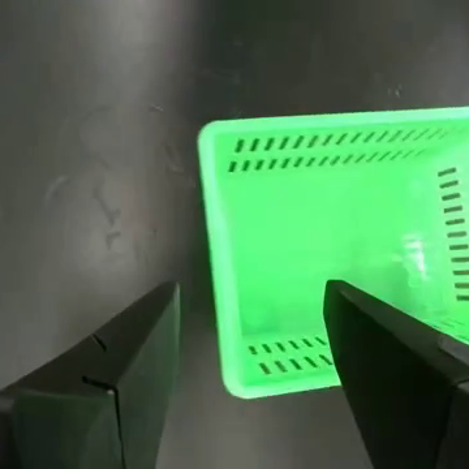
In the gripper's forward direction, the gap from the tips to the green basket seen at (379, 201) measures 137 millimeters.
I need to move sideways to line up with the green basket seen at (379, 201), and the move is 79 millimeters right.
